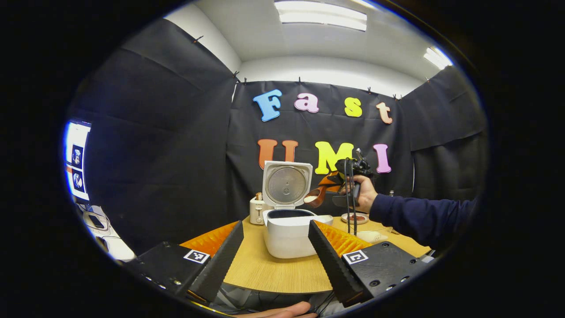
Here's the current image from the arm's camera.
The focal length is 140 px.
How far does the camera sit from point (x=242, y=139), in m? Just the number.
1.069
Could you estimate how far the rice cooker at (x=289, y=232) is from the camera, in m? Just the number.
0.354
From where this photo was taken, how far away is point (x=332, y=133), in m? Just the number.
1.112
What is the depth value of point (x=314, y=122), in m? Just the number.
1.127
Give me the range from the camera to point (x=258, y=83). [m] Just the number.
1.158
